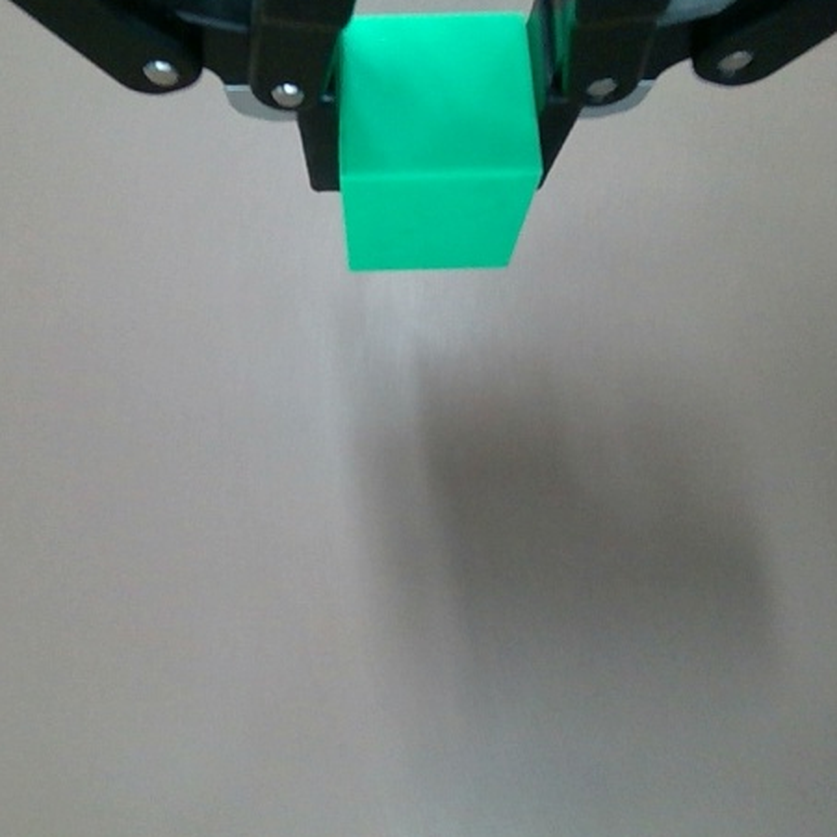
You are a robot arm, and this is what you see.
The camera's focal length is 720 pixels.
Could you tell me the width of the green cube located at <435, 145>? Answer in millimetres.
35 millimetres
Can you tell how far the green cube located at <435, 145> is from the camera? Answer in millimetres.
125 millimetres
